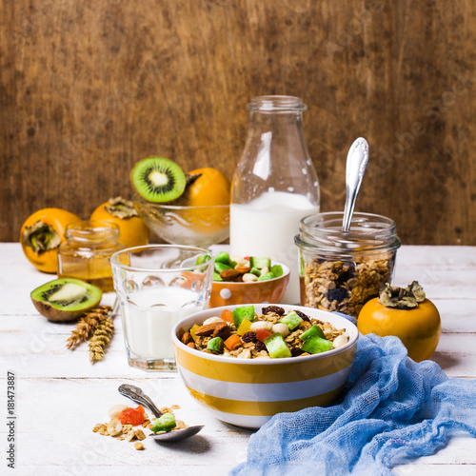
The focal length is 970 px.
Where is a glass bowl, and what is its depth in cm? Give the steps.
Position in the image: (186, 223)
Edge pixels: (139, 213), (228, 229)
Span in the image = √((228 - 139)² + (229 - 213)²) = 90 px
Real span ≈ 10.6 cm
Depth = focal length · real span / span in the image = 970 · 10.6 / 90 = 114.2 cm
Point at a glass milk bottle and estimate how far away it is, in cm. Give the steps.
Position in the image: (272, 186)
Edge pixels: (276, 96), (282, 300)
Span in the image = √((282 - 276)² + (300 - 96)²) = 204 px
Real span ≈ 21.4 cm
Depth = focal length · real span / span in the image = 970 · 21.4 / 204 = 101.8 cm
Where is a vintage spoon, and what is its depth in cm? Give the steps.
Position in the image: (354, 177)
Edge pixels: (345, 230), (361, 137)
Span in the image = √((361 - 345)² + (230 - 137)²) = 94 px
Real span ≈ 9.1 cm
Depth = focal length · real span / span in the image = 970 · 9.1 / 94 = 93.9 cm
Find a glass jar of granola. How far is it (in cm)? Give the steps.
Position in the image: (345, 260)
Edge pixels: (301, 302), (388, 218)
Span in the image = √((388 - 301)² + (302 - 218)²) = 121 px
Real span ≈ 11.2 cm
Depth = focal length · real span / span in the image = 970 · 11.2 / 121 = 89.8 cm
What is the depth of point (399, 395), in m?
0.758
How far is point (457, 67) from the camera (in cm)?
134.9
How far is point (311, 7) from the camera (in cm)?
131.6
